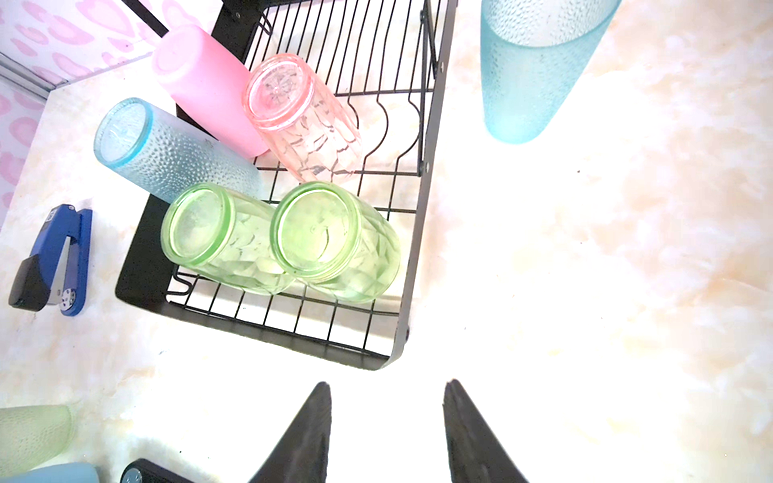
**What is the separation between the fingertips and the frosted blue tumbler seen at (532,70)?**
200 mm

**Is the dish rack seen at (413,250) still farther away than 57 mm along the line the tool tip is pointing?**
yes

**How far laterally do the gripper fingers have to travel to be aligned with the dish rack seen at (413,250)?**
right 25 mm

